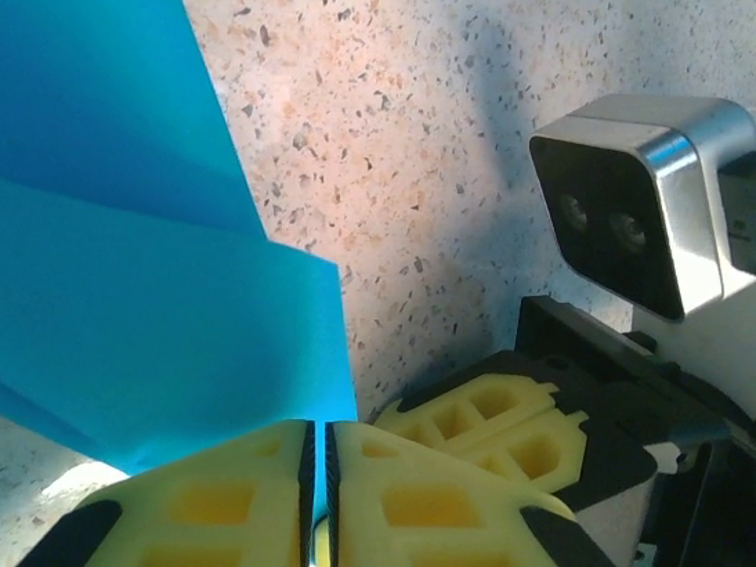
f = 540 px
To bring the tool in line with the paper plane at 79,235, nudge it left.
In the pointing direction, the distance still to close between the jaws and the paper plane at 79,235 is 1 cm.
